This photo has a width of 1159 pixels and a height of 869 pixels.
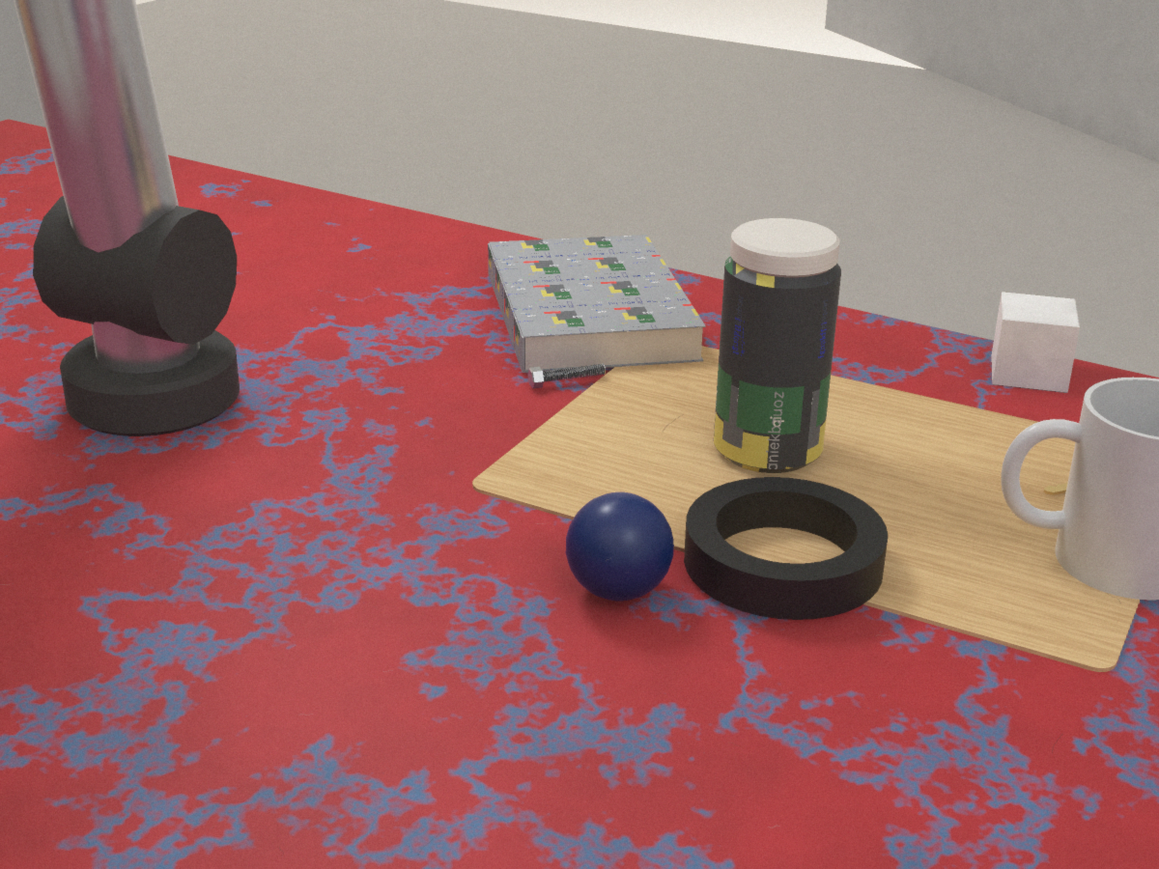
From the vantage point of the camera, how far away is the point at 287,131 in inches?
178.66

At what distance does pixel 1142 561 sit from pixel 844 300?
266.2cm

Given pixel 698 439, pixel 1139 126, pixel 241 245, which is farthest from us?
pixel 1139 126

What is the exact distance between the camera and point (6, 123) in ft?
5.123

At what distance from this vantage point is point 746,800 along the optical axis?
645 mm

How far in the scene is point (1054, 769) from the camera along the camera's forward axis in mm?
667

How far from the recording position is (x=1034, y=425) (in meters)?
0.789

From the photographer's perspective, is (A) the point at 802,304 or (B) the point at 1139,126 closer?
(A) the point at 802,304

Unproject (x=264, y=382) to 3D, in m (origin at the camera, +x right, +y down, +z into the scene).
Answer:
(-0.215, -0.035, 1.010)

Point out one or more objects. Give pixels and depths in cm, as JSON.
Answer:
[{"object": "block", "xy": [1034, 342], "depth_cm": 100.4}]

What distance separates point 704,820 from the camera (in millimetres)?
634

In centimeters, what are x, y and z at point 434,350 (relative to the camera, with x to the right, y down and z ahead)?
(-10.4, -6.0, 106.1)

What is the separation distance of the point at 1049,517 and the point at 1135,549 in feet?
0.169

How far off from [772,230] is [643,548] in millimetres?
228

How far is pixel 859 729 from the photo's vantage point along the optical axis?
27.15 inches

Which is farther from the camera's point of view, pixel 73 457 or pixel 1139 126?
pixel 1139 126

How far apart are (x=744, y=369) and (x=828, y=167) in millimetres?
3559

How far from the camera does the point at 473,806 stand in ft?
2.096
